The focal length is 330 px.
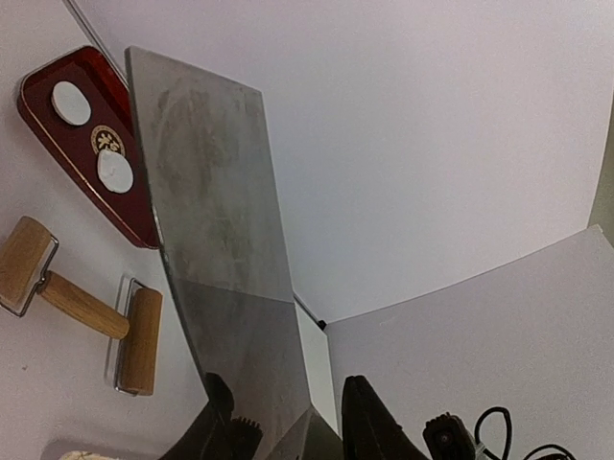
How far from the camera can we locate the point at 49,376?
180 millimetres

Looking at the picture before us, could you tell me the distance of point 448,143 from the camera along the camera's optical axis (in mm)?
558

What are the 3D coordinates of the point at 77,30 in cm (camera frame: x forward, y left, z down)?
(30.9, 29.3, -25.7)

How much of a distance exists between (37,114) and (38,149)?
0.124 ft

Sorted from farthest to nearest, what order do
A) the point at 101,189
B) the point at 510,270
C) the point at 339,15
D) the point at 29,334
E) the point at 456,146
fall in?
the point at 510,270, the point at 456,146, the point at 339,15, the point at 101,189, the point at 29,334

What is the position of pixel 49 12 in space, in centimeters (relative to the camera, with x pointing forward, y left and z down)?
(26.1, 30.8, -26.1)

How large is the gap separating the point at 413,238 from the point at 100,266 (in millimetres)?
654

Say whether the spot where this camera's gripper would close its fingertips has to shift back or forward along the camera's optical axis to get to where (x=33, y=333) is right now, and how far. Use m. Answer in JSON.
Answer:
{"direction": "forward", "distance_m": 0.088}

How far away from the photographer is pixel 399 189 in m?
0.63

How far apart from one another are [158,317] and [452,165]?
0.57m

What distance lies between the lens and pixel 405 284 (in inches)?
34.18

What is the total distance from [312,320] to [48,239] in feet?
2.46

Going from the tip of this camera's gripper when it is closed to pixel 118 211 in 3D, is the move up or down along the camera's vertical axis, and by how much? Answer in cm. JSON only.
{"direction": "up", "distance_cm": 6.6}

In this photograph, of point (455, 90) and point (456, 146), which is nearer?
point (455, 90)

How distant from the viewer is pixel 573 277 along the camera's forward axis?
720mm

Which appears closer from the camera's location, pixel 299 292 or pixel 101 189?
pixel 101 189

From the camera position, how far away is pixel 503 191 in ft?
2.13

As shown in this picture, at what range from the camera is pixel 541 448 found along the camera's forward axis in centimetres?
49.3

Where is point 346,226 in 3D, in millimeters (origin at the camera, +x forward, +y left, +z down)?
(693, -102, 4)

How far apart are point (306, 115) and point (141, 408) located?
18.28 inches

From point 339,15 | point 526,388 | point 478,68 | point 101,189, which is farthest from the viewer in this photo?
point 526,388

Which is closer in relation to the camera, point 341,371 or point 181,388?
point 181,388

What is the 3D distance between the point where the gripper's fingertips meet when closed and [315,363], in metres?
0.73

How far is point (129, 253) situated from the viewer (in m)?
0.32

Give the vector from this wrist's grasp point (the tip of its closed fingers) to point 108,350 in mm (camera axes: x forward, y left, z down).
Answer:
(154, 173, 62)

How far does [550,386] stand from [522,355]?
120 millimetres

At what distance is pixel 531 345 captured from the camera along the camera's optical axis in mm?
673
